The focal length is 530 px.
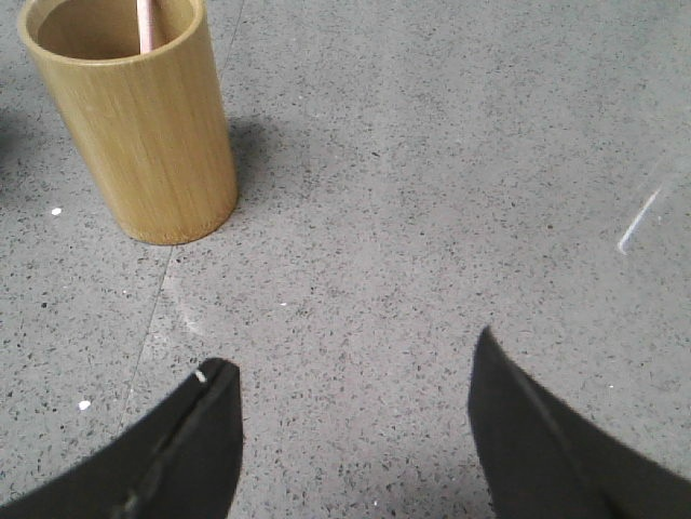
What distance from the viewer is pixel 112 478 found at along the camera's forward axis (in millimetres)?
71

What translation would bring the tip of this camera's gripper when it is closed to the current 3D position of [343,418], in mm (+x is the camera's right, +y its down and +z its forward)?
(-2, 55, 154)

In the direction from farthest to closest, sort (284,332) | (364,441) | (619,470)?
(284,332), (364,441), (619,470)

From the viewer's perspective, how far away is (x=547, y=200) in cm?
35.9

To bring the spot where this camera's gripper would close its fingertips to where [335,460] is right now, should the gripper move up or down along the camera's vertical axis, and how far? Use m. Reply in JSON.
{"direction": "down", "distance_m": 0.071}

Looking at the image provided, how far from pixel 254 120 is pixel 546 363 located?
10.23 inches

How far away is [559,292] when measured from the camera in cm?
31.7

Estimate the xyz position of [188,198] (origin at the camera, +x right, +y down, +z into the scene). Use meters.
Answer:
(-0.087, -0.027, 0.301)

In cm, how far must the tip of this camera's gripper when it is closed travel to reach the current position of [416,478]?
16.3

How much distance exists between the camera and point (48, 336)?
293mm

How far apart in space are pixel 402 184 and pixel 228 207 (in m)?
0.118

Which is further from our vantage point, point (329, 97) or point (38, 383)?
point (329, 97)

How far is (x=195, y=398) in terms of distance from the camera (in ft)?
0.304

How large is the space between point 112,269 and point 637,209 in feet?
1.106

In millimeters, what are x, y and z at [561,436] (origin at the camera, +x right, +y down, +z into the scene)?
(32, 28, 78)

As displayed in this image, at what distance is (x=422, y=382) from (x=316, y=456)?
0.219ft

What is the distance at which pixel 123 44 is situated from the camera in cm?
29.2

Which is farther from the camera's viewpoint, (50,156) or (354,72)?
(354,72)

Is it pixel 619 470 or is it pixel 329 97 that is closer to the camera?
pixel 619 470

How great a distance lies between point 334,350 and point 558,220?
17.3 centimetres

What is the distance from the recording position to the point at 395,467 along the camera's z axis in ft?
0.847

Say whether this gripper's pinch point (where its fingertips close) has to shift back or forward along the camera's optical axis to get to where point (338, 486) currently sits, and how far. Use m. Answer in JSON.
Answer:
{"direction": "forward", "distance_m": 0.136}

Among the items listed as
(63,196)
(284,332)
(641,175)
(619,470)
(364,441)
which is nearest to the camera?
(619,470)

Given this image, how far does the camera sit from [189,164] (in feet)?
0.930

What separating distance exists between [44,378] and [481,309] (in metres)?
0.240

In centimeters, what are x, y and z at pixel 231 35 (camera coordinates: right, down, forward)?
(-9.5, -18.1, 45.8)

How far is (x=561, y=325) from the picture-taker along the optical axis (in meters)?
0.304
